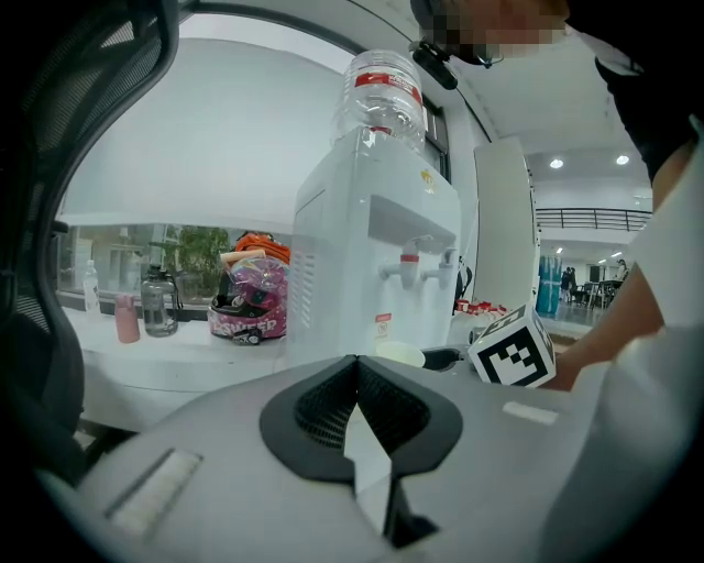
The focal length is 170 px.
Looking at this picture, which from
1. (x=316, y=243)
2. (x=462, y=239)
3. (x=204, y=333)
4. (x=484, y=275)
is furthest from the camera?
(x=462, y=239)

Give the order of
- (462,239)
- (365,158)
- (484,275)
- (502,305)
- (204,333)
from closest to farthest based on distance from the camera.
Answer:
(365,158) → (204,333) → (502,305) → (484,275) → (462,239)

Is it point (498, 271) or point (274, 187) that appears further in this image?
point (498, 271)

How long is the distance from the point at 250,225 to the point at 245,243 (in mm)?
147

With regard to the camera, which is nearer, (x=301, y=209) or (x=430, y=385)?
(x=430, y=385)

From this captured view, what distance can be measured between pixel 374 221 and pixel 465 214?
1.371 metres

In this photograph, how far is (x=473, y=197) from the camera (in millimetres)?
1086

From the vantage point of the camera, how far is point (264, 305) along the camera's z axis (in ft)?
1.388

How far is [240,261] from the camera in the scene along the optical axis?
0.442 m

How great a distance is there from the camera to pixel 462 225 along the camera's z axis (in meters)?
1.179

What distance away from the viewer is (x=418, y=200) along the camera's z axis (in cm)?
22.0

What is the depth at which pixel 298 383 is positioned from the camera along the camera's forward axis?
69 millimetres

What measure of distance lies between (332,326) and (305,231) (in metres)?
0.186

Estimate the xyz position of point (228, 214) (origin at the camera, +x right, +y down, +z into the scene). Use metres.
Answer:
(-0.521, -0.273, 0.558)

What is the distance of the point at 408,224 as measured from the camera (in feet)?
0.761

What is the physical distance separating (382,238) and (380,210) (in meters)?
0.043

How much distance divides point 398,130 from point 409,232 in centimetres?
22.9

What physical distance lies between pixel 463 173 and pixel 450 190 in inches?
53.96

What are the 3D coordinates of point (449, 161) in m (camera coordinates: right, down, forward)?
(0.884, -1.127, 1.227)

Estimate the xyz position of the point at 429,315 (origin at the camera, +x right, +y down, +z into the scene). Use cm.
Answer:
(15.5, 7.1, 32.4)

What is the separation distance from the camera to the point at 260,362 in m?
0.366

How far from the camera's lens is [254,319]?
41.4 cm
